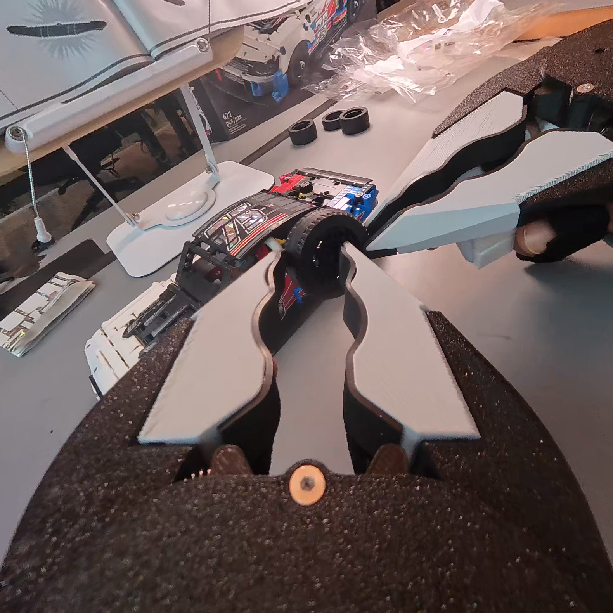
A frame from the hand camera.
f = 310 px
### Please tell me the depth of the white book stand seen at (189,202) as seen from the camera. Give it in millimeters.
436

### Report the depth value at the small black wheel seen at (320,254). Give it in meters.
0.141

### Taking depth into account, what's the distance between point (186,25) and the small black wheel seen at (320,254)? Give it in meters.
0.330

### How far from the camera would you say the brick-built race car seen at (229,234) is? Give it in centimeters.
24.6

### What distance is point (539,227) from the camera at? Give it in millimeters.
130

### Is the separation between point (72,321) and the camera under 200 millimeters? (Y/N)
N

